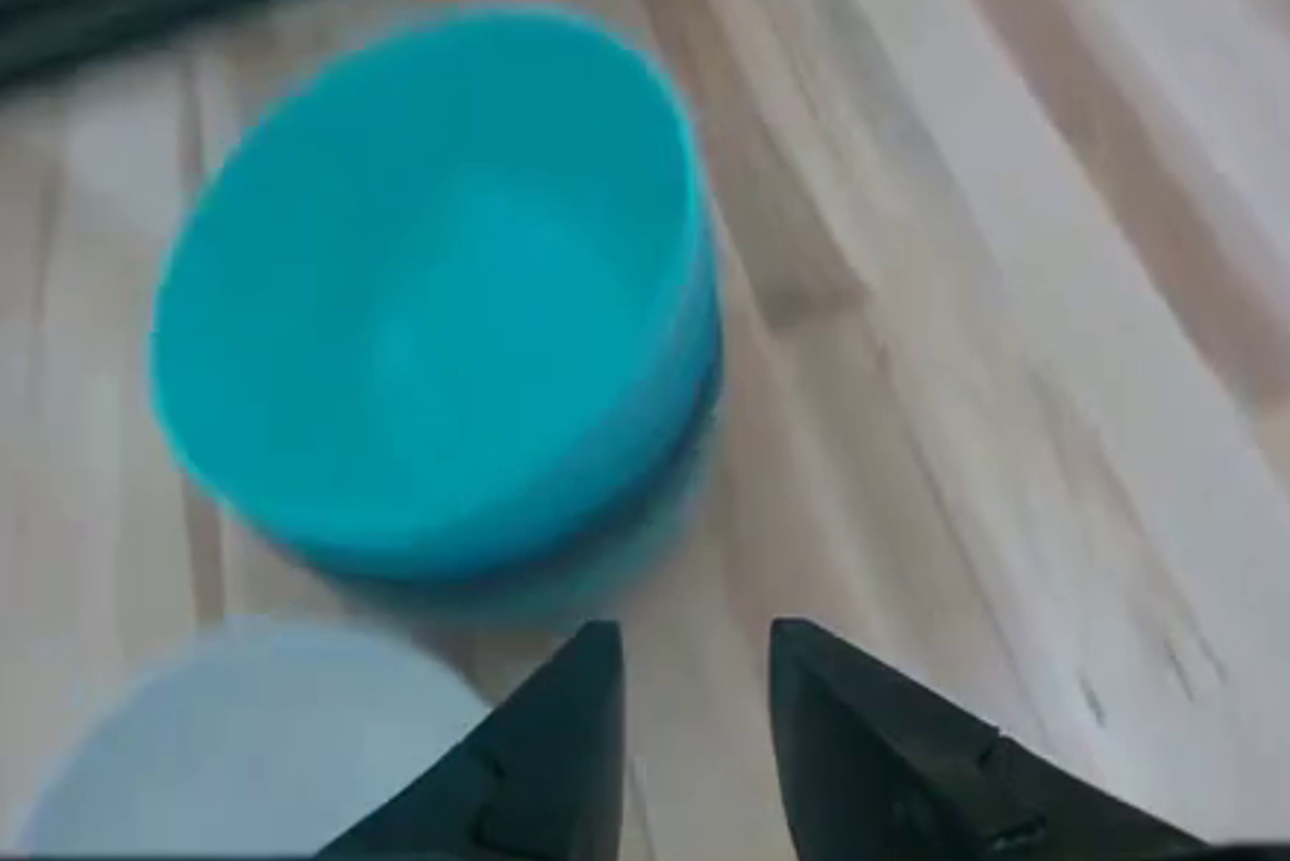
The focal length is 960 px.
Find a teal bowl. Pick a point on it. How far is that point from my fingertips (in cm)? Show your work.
Where the fingertips would meet: pixel (694, 651), depth ≈ 10.9 cm
Teal bowl: pixel (433, 348), depth ≈ 29.4 cm
Forward = object depth - fingertip depth = 29.4 - 10.9 = 18.5 cm
Right of the fingertips ≈ -6.3 cm
Down from the fingertips ≈ -6.2 cm
Straight-line distance = sqrt(forward^2 + right^2 + down^2) = sqrt(18.5^2 + (-6.3)^2 + (-6.2)^2) = 20.5 cm
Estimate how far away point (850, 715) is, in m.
0.080
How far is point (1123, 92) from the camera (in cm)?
36.8
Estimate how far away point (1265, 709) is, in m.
0.271
